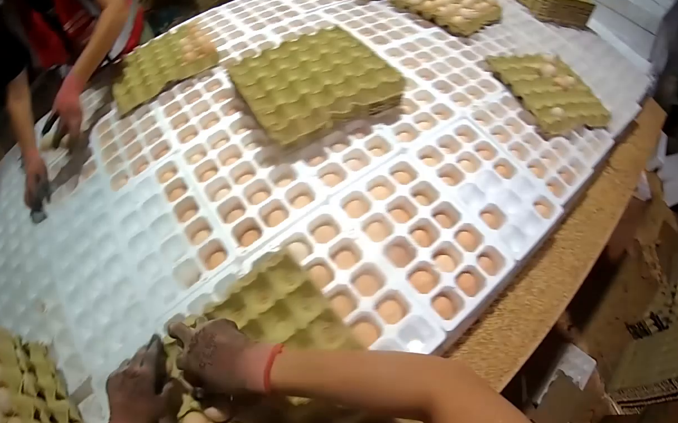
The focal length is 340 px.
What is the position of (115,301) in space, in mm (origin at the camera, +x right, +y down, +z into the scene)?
(-406, 149, 502)

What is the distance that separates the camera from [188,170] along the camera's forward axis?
2.059ft

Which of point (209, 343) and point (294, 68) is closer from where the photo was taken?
point (209, 343)

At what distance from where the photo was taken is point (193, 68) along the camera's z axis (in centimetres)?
76.3

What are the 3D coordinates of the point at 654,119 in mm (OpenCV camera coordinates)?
(1223, -405, 889)

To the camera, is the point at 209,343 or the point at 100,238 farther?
the point at 100,238

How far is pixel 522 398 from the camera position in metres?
1.07

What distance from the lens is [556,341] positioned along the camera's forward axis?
111.9 centimetres

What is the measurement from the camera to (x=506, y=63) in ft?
2.48

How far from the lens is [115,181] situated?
0.62 meters

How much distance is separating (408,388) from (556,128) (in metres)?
0.71

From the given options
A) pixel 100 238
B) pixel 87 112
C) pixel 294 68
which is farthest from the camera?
pixel 87 112

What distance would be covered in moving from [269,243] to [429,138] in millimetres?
374

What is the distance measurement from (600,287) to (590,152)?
1107mm

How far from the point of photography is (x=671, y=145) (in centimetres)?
137.7

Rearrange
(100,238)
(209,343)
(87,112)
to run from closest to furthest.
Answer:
(209,343)
(100,238)
(87,112)

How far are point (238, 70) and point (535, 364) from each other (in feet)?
4.66

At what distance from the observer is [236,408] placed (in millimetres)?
387

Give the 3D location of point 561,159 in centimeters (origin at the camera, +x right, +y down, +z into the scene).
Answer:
(49.6, -12.7, 64.8)

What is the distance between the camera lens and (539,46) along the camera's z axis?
898 millimetres

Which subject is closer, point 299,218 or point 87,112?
point 299,218

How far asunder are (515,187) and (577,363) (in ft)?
3.33

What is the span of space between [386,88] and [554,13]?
36.77 inches
